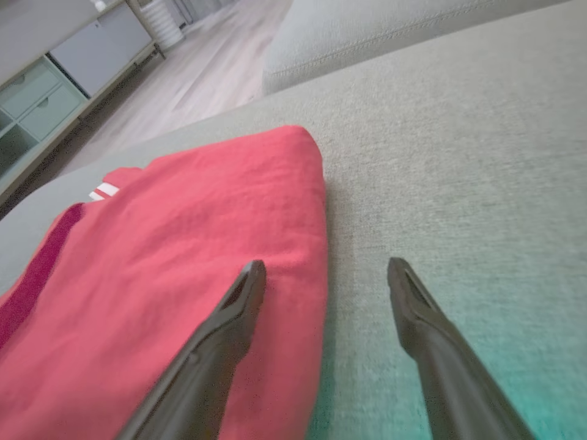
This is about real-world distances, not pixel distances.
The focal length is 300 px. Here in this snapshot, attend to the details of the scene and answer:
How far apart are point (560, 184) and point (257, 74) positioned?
163.0cm

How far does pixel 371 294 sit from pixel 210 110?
1.54 m

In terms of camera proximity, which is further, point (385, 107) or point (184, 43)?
point (184, 43)

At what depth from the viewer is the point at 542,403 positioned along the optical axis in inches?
3.02

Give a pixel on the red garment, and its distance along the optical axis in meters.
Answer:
[145,282], 0.114 meters

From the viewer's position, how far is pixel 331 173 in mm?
179

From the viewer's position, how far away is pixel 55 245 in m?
0.20

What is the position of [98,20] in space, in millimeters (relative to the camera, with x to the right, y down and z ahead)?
(-1341, -1378, 2249)

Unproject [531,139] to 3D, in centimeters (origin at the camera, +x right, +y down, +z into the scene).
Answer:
(11.3, -3.9, 13.5)

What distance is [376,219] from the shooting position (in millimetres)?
143

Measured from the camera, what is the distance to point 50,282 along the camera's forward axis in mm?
176

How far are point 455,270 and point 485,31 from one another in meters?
0.23

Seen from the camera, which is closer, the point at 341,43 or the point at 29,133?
the point at 341,43

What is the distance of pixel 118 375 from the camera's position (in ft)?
0.33

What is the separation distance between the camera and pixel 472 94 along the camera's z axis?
0.576ft

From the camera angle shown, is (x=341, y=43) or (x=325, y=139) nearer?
(x=325, y=139)

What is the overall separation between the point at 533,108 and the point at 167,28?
3.44 meters

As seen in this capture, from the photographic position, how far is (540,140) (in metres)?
0.13
